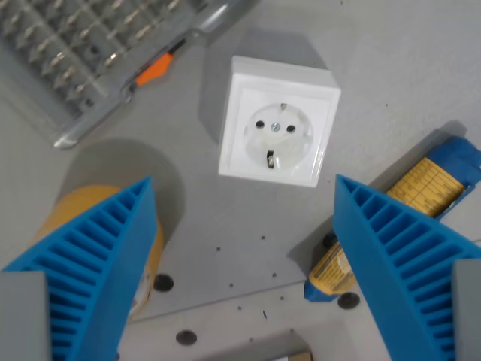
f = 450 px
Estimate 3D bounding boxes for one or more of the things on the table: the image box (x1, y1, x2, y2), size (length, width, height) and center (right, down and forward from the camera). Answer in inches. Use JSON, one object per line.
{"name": "white power socket", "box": [219, 56, 340, 187], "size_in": [2.4, 2.4, 2.0], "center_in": [0.8, -1.5, 11.0]}

